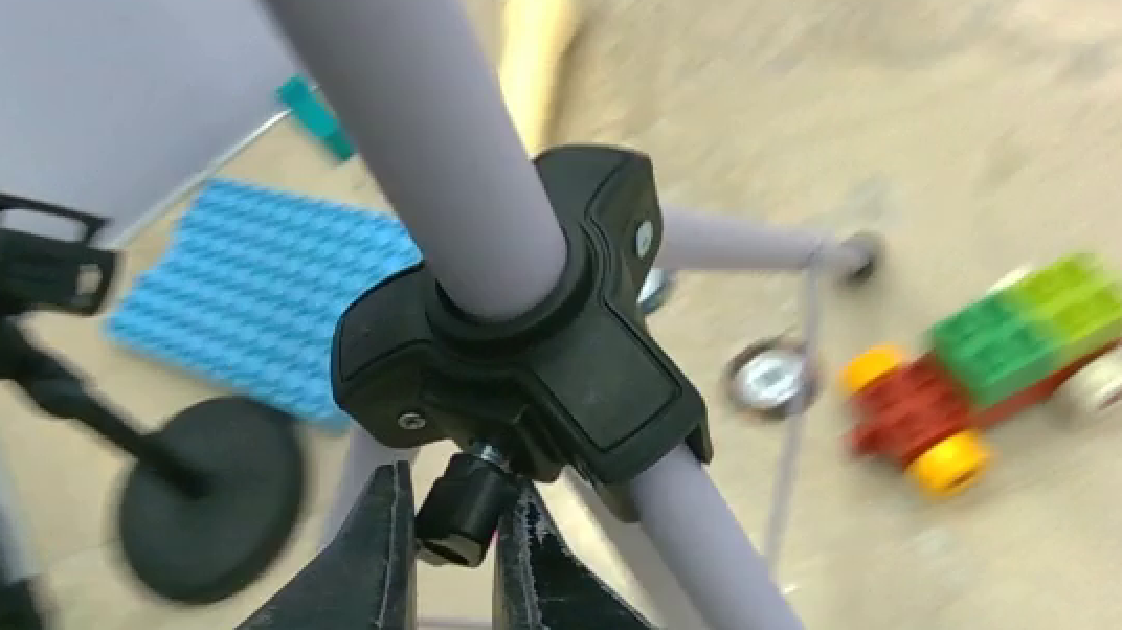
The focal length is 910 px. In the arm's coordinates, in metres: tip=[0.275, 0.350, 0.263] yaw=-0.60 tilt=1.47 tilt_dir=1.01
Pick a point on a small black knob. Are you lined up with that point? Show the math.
Small black knob: at (463, 507)
Where the gripper would land if lowered straight down: (455, 543)
Error right in the image ≈ 0.010 m
Error up in the image ≈ -0.009 m, ignoring height (the point only appears above the landing spot because of the viewpoint)
Image right, in the arm's axes = (cos(yaw), sin(yaw)) = (cos(-0.60), sin(-0.60)) = (0.825, -0.565)
Image up, in the arm's axes = (-sin(yaw), cos(yaw)) = (0.565, 0.825)
Move = error right × image right + error up × image up = 0.010 × (0.825, -0.565) + (-0.009) × (0.565, 0.825) = (0.003, -0.013) m
Target = tip + move = (0.275, 0.350) + (0.003, -0.013) = (0.278, 0.337) m
Distance to move = √(0.003² + (-0.013)²) = 0.013 m
Lined up (within 0.02 m)? 0.013 < 0.02, so yes
